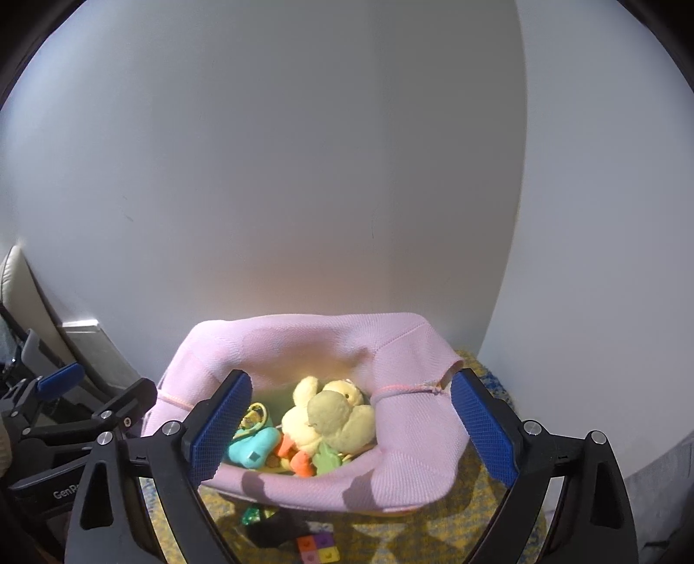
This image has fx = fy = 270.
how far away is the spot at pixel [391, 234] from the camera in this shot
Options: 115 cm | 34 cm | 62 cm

34 cm

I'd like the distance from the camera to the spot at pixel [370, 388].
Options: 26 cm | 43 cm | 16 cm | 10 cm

26 cm

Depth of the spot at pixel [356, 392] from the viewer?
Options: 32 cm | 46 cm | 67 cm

32 cm

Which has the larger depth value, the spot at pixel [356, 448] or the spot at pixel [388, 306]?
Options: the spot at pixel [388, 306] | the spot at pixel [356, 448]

the spot at pixel [388, 306]

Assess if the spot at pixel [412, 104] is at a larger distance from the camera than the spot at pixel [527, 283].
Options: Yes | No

No

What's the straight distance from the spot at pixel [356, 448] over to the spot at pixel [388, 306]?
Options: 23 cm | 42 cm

23 cm

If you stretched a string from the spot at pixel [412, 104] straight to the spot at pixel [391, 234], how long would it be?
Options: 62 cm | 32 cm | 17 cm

17 cm

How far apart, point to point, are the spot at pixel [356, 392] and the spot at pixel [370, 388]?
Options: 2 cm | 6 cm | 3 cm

6 cm

